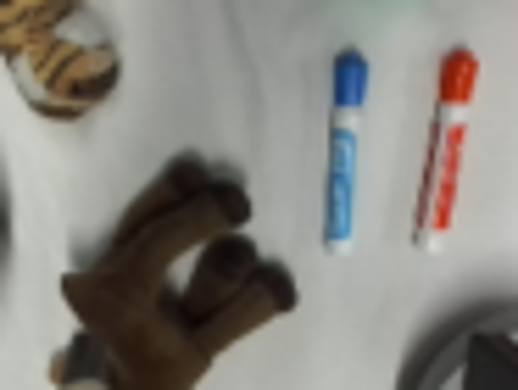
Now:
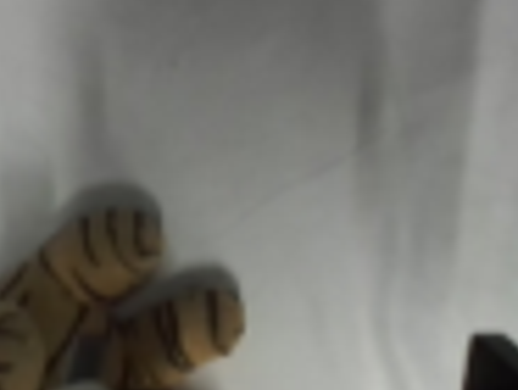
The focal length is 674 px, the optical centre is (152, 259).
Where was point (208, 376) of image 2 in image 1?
out of view
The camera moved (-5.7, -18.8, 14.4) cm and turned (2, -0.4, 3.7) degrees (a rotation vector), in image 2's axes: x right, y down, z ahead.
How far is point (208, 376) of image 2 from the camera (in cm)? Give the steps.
Same point in image 1: out of view, so can't triangulate
Estimated depth ≈ 26.9 cm
